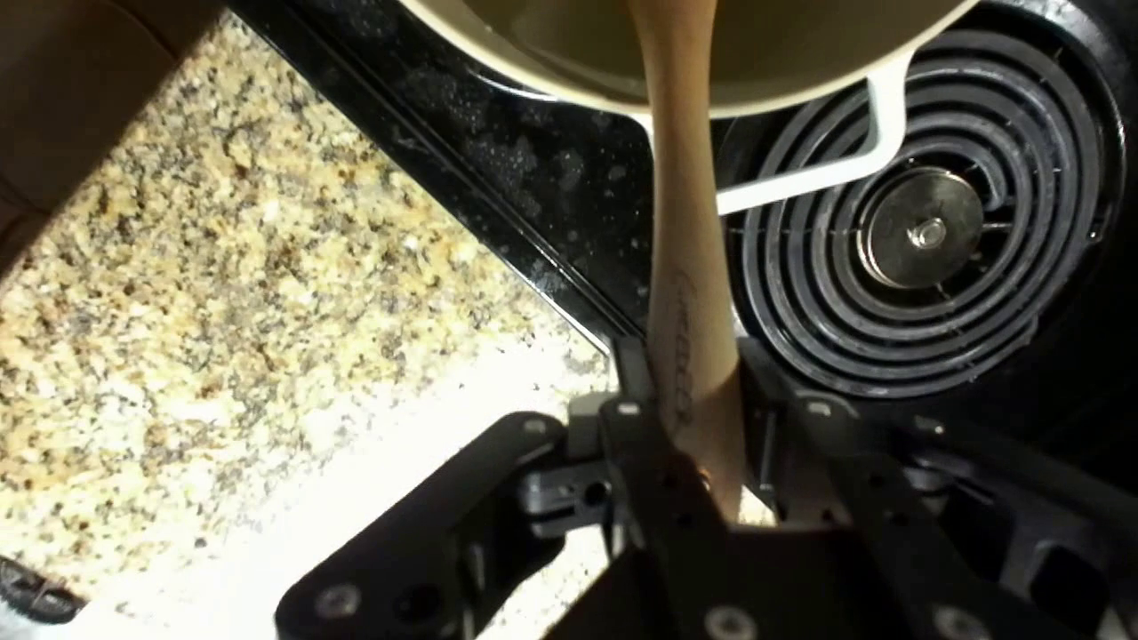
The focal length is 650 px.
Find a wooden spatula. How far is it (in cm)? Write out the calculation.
Position in the image: (693, 352)
Edge pixels: (651, 262), (724, 257)
Size in pixels = √((724 − 651)² + (262 − 257)²) = 73 px
Physical size ≈ 1.7 cm
Distance from the camera = focal length × physical size / size in pixels = 650 × 1.7 / 73 = 15.1 cm
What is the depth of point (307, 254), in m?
0.38
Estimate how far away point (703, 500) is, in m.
0.09
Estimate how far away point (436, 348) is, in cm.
40.4
